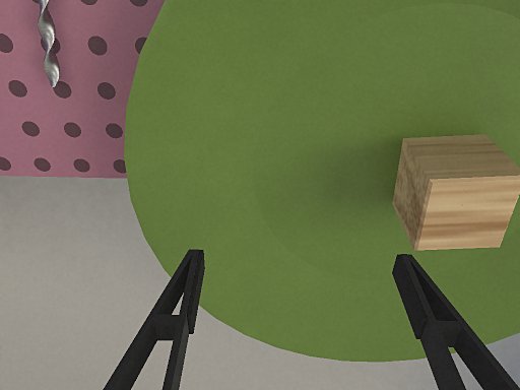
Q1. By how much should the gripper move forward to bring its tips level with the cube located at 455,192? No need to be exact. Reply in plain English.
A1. Around 1 inch forward.

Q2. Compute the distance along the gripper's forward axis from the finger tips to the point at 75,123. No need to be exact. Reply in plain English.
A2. About 3 inches, forward only.

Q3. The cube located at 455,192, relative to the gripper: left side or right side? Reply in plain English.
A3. Right, as far as I can tell.

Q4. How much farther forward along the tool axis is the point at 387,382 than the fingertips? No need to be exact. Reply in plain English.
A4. About 3 inches.

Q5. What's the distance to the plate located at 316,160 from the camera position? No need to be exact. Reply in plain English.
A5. About 8 inches.

